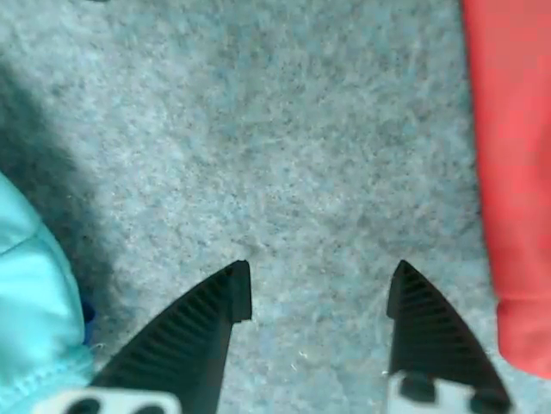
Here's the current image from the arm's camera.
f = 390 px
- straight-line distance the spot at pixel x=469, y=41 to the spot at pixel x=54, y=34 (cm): 12.8
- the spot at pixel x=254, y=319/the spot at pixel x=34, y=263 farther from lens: spot at pixel x=254, y=319
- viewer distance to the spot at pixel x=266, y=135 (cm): 13.7
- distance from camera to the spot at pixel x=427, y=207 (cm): 15.2
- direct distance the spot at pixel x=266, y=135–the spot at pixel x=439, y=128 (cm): 6.1
